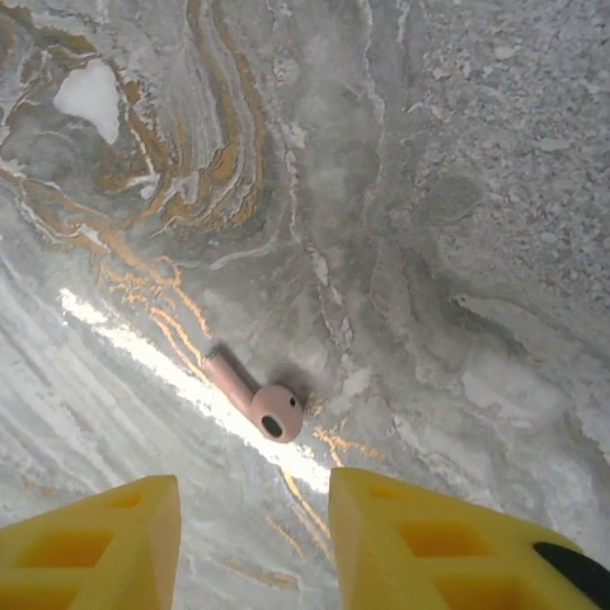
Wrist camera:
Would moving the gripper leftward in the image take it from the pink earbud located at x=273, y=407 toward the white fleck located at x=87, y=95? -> yes
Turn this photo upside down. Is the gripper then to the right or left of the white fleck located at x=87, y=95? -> left
